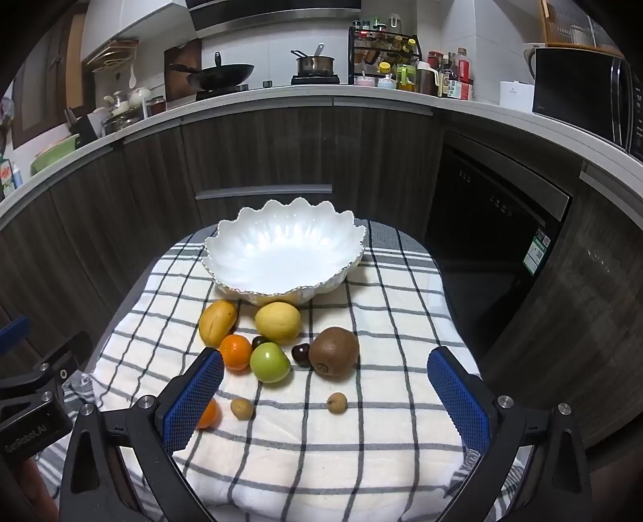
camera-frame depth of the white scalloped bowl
around 47.5 cm

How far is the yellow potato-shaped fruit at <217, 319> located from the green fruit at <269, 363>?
around 11.1 cm

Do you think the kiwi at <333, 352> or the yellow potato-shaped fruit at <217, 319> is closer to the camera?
the kiwi

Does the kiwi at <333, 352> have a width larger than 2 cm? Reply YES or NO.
YES

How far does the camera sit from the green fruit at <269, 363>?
around 26.0 cm

